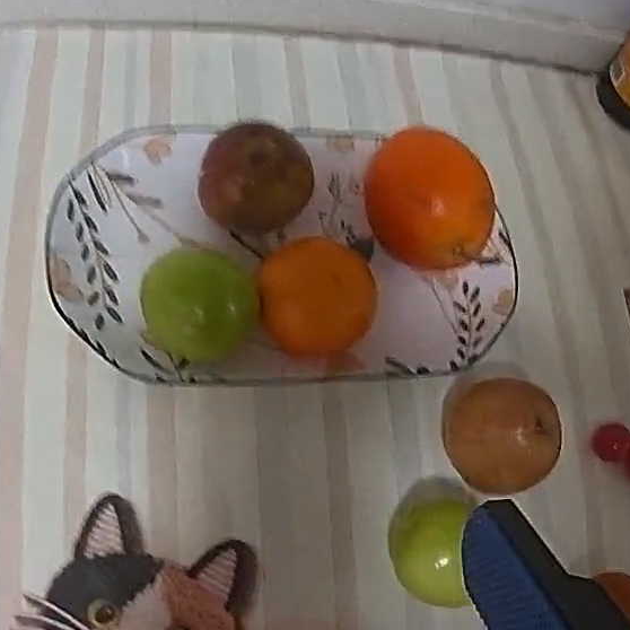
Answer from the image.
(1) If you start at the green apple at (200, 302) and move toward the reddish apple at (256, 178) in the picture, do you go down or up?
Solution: up
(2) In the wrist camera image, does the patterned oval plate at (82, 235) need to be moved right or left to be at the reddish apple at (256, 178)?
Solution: right
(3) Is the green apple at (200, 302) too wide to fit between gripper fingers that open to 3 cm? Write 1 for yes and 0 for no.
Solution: 1
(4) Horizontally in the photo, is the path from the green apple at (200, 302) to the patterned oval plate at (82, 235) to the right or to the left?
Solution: left
